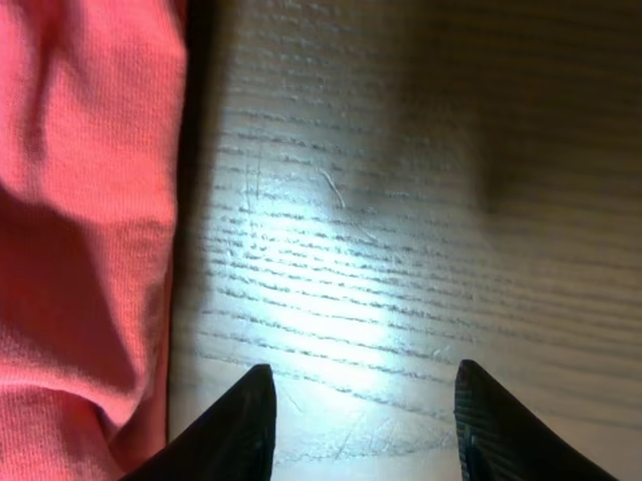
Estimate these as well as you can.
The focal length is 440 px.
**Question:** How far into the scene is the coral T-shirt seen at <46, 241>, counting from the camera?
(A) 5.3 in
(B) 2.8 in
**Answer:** A

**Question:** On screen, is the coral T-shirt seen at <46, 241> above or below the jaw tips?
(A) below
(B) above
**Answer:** B

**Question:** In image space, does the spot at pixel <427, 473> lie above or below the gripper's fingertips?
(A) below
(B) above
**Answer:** A

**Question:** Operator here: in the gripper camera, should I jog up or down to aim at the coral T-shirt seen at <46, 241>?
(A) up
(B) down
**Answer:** A

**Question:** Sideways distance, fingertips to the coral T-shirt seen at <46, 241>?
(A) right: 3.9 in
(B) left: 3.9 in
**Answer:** B

